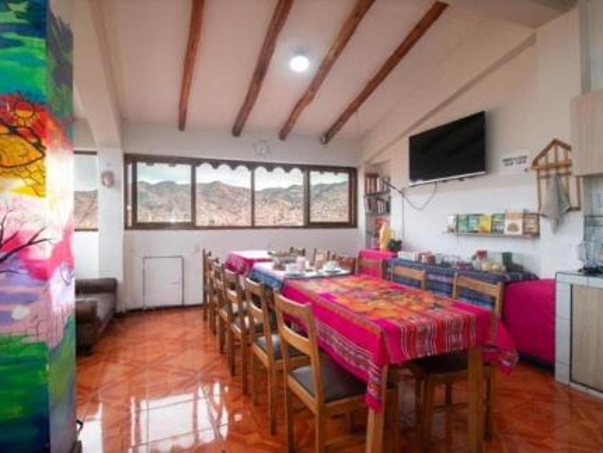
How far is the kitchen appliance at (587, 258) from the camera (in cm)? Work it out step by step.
Opposite edges: (588, 240), (589, 275)
Real size ≈ 27.2 cm
Apparent size = √((589 - 588)² + (275 - 240)²) = 35 px
Focal length ≈ 350 px
Depth = focal length · real size / apparent size = 350 · 27.2 / 35 = 272.0 cm
